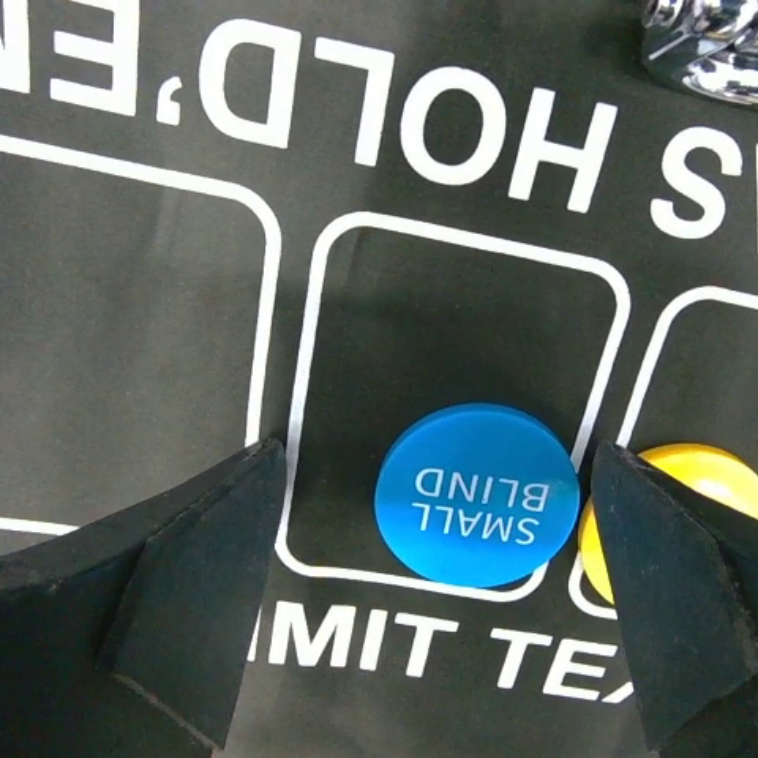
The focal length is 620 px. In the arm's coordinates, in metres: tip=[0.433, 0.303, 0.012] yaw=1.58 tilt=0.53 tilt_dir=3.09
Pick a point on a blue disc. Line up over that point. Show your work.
Blue disc: at (477, 498)
Spot straight below the gripper: (439, 455)
Offset right in the picture ≈ 0.009 m
Offset up in the picture ≈ -0.011 m
Picture right, in the arm's axes = (cos(yaw), sin(yaw)) = (cos(1.58), sin(1.58)) = (-0.009, 1.000)
Picture up, in the arm's axes = (-sin(yaw), cos(yaw)) = (-1.000, -0.009)
Move = offset right * picture right + offset up * picture up = 0.009 * (-0.009, 1.000) + (-0.011) * (-1.000, -0.009) = (0.011, 0.009) m
Target = tip + move = (0.433, 0.303) + (0.011, 0.009) = (0.444, 0.312) m
Length of the move = sqrt(0.011^2 + 0.009^2) = 0.014 m
Lined up already (within 0.02 m)? 0.014 < 0.02, so yes
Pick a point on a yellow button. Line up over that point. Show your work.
Yellow button: at (712, 472)
Spot straight below the gripper: (439, 455)
Offset right in the picture ≈ 0.066 m
Offset up in the picture ≈ -0.005 m
Picture right, in the arm's axes = (cos(yaw), sin(yaw)) = (cos(1.58), sin(1.58)) = (-0.009, 1.000)
Picture up, in the arm's axes = (-sin(yaw), cos(yaw)) = (-1.000, -0.009)
Move = offset right * picture right + offset up * picture up = 0.066 * (-0.009, 1.000) + (-0.005) * (-1.000, -0.009) = (0.004, 0.066) m
Target = tip + move = (0.433, 0.303) + (0.004, 0.066) = (0.437, 0.369) m
Length of the move = sqrt(0.004^2 + 0.066^2) = 0.066 m
Lined up already (within 0.02 m)? 0.066 >= 0.02, so no
